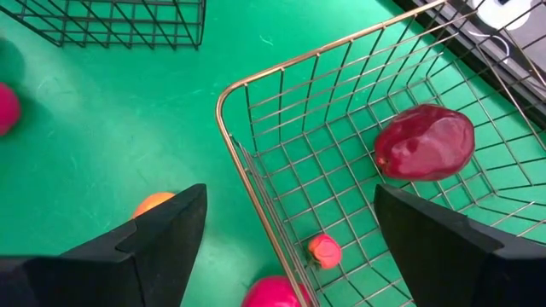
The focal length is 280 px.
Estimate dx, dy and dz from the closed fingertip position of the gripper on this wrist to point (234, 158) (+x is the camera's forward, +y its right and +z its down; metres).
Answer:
(0.066, -0.034, -0.015)

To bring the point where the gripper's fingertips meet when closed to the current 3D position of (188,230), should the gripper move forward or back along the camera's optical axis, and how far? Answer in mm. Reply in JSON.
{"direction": "back", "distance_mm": 23}

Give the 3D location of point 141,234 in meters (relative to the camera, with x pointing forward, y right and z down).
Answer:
(0.066, -0.031, 0.020)

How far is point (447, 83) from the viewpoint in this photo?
337mm

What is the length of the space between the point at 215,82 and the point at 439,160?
0.797 ft

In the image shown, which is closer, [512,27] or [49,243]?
[49,243]

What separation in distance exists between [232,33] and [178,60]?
0.071 m

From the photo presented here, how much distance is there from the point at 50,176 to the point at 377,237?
349 millimetres

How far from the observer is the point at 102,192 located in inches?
11.20

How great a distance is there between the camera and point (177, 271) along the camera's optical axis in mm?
80

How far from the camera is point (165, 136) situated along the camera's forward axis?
0.300 m

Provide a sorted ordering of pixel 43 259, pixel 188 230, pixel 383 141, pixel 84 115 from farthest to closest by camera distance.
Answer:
pixel 84 115 → pixel 383 141 → pixel 188 230 → pixel 43 259

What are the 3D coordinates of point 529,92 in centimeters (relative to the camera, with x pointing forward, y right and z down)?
(32.8, 31.0, -7.2)

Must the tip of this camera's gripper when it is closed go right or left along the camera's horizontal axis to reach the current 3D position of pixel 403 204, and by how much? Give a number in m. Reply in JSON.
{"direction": "right", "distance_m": 0.031}

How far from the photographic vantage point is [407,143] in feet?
0.829

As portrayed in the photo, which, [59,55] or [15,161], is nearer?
[15,161]

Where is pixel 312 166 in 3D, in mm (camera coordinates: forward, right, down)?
(306, 46, 16)

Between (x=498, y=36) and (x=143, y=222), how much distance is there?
45.2cm

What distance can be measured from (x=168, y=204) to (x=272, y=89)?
0.253 m

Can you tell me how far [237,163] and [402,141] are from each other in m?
0.166

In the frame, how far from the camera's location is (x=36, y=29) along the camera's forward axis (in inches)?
11.18

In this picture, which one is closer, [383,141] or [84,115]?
[383,141]

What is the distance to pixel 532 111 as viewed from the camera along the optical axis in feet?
1.084

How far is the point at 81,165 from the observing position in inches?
11.34

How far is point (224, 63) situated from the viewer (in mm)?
322

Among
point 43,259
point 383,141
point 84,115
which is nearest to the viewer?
point 43,259

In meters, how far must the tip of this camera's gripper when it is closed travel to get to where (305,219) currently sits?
0.193
